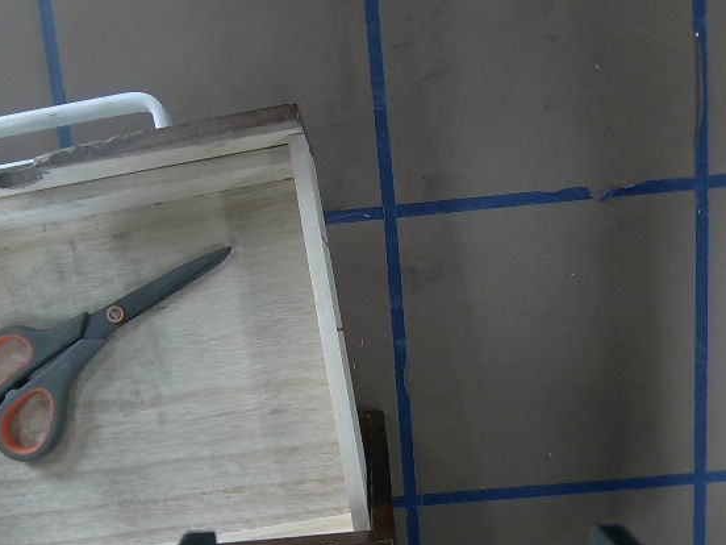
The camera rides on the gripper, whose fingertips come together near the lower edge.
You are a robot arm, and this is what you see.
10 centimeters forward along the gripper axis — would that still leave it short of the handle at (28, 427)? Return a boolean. true
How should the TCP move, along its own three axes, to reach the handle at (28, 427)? left by 215 millimeters, down by 32 millimeters, forward by 213 millimeters
